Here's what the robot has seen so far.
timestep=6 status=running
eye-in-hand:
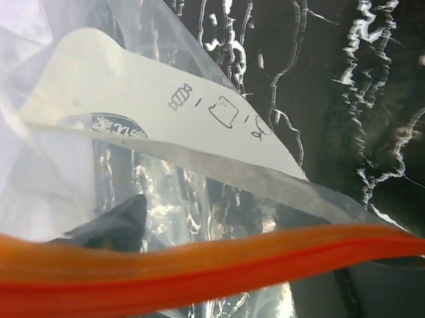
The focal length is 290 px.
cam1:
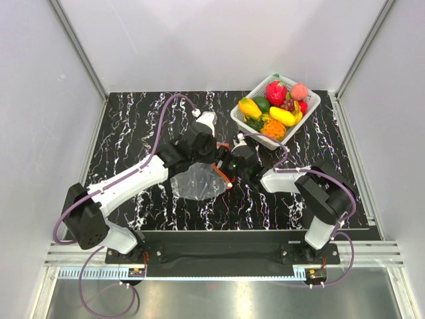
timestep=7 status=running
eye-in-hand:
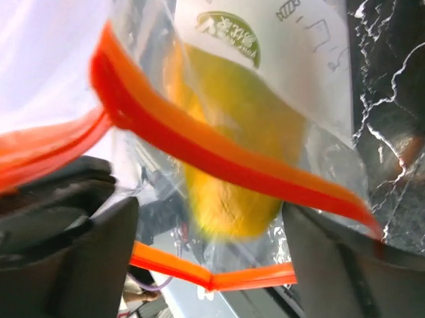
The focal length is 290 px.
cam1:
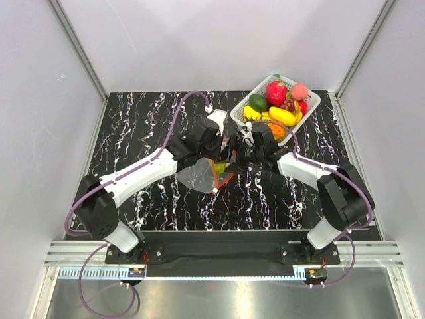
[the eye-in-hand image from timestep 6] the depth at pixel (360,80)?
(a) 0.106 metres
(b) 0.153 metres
b
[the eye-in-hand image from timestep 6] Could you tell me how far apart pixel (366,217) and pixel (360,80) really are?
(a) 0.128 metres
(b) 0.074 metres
b
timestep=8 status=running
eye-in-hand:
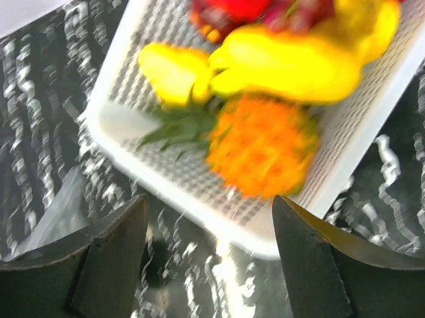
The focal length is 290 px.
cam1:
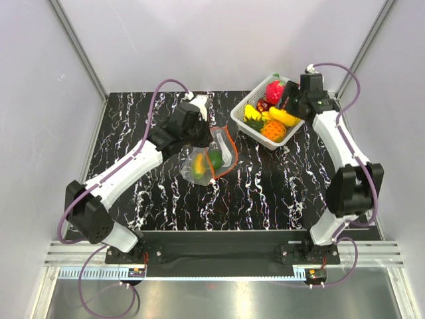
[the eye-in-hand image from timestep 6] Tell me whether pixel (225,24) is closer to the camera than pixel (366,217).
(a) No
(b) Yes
a
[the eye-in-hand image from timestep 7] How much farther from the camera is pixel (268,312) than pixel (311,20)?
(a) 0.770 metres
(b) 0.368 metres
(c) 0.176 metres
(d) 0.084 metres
c
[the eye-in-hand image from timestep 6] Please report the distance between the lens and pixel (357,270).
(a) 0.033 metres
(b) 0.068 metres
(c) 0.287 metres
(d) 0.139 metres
b
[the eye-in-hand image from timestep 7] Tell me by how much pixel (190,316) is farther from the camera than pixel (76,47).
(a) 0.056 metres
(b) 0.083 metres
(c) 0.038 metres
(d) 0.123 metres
d
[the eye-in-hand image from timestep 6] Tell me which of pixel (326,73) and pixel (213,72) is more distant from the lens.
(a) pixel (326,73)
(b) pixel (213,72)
b
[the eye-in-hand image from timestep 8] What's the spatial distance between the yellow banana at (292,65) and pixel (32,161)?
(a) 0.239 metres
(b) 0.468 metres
b
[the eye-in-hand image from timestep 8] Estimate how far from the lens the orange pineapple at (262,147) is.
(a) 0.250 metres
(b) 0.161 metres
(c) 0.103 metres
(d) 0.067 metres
a
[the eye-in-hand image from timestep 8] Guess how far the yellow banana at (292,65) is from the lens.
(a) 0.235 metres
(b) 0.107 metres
a
